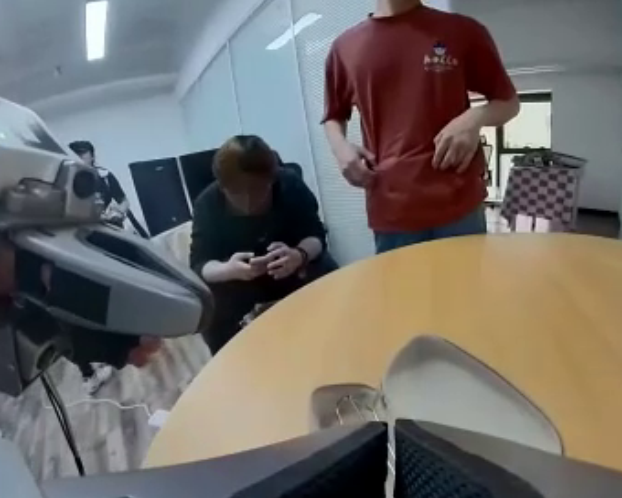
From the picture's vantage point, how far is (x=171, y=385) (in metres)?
1.443

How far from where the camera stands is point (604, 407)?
0.129m

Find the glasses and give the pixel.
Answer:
[343, 409]

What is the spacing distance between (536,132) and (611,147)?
3.457 feet

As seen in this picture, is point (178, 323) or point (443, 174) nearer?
point (178, 323)

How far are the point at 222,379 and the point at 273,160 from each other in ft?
2.661

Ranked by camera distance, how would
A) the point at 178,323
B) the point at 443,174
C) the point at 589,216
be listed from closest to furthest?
the point at 178,323, the point at 443,174, the point at 589,216

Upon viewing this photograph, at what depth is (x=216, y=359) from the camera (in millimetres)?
381

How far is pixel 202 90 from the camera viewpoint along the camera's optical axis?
327.4cm

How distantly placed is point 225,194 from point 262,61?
1671 millimetres

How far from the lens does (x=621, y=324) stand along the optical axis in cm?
19.7

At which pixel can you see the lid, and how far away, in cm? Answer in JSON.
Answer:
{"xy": [467, 385], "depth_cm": 17.9}

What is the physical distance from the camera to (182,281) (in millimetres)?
153

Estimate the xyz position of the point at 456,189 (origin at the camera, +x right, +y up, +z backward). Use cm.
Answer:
(36.4, 16.5, -64.4)

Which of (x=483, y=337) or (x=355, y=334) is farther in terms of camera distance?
(x=355, y=334)

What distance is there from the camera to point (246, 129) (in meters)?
2.619

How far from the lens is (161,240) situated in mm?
1712

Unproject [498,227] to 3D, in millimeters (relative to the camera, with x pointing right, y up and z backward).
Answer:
(2037, 292, -2599)

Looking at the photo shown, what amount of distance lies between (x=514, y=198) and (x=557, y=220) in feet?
1.561
